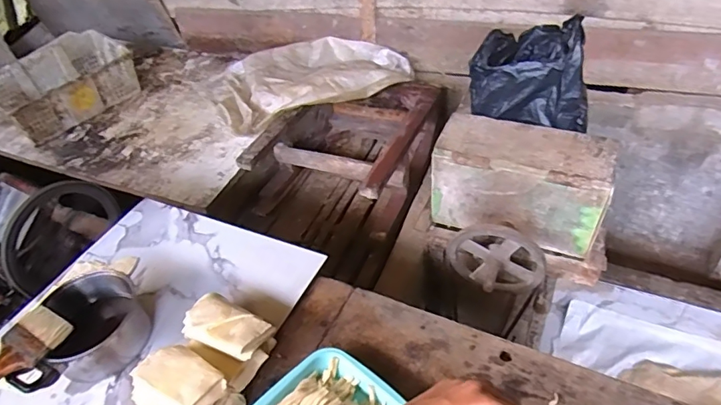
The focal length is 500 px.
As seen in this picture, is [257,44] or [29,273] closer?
[29,273]

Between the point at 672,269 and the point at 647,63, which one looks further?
the point at 672,269

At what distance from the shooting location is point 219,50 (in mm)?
2044

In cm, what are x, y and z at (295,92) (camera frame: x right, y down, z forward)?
(-21.2, -36.0, 162.8)

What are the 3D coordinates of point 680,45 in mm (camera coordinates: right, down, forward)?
(965, -473, 1503)

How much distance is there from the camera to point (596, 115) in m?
1.659

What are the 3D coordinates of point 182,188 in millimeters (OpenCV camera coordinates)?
(-524, -40, 1464)

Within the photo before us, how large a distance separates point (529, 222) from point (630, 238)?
1.121m

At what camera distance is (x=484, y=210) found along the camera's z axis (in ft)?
3.634

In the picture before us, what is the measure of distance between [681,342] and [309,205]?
4.144 feet

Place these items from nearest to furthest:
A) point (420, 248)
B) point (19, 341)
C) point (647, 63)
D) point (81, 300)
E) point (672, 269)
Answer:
1. point (19, 341)
2. point (81, 300)
3. point (420, 248)
4. point (647, 63)
5. point (672, 269)

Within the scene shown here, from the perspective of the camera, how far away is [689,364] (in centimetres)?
153.8

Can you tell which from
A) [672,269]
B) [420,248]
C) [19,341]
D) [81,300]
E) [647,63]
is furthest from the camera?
[672,269]

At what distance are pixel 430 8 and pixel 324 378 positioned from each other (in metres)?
1.332

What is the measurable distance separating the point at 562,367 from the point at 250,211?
1.071 metres

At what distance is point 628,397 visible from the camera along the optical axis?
0.697 meters

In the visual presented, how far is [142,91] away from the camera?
73.99 inches

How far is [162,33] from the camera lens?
2205 millimetres

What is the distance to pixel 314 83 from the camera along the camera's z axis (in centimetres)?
163.0

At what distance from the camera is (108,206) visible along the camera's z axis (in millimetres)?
1186

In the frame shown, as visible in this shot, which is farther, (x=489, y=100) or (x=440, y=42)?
(x=440, y=42)

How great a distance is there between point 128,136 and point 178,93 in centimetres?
26.5

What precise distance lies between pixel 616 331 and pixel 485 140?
3.326 ft
